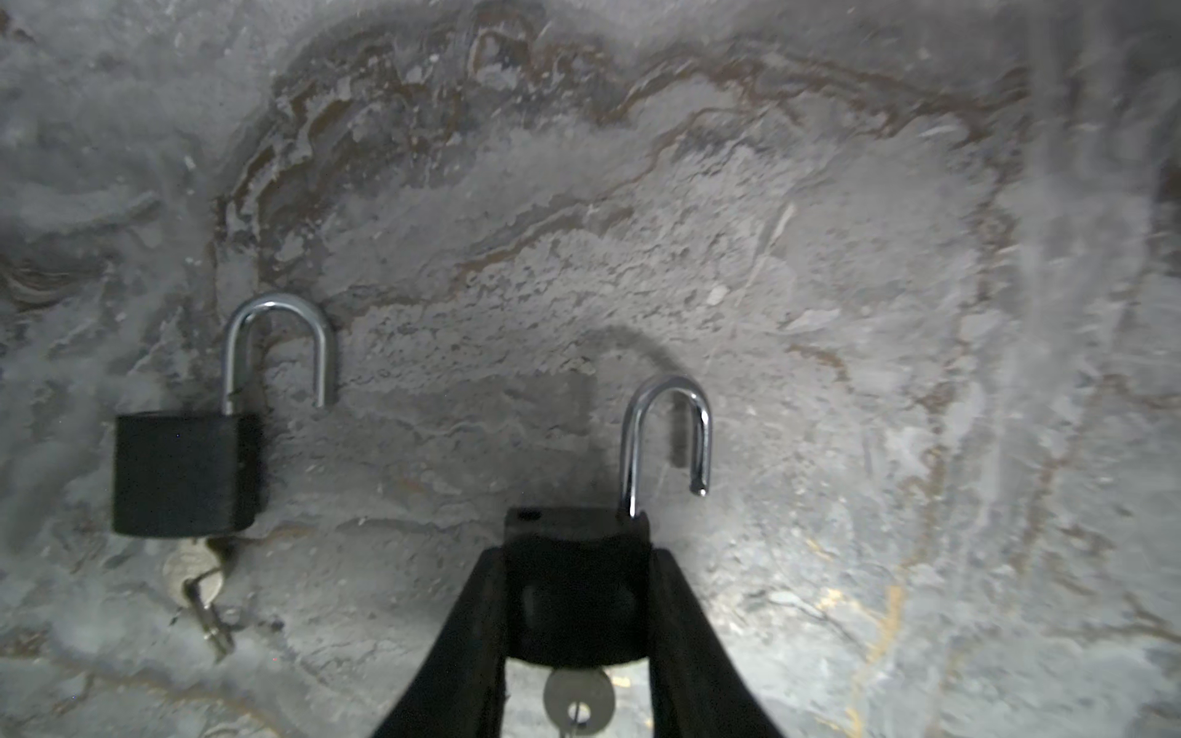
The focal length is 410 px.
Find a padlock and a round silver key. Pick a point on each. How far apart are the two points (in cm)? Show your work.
Padlock: pixel (186, 457), depth ≈ 10.4 cm
Round silver key: pixel (580, 693), depth ≈ 9.3 cm
Difference across the image ≈ 11.0 cm
Depth difference = 10.4 − 9.3 = 1.1 cm
Straight-line distance = √(difference across the image² + depth difference²) = √(11.0² + 1.1²) = 11.1 cm
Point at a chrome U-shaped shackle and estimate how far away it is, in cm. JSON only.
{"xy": [658, 385], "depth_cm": 11.0}
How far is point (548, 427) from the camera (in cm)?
11.2
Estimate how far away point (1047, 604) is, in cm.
10.7
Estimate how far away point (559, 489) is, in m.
0.11
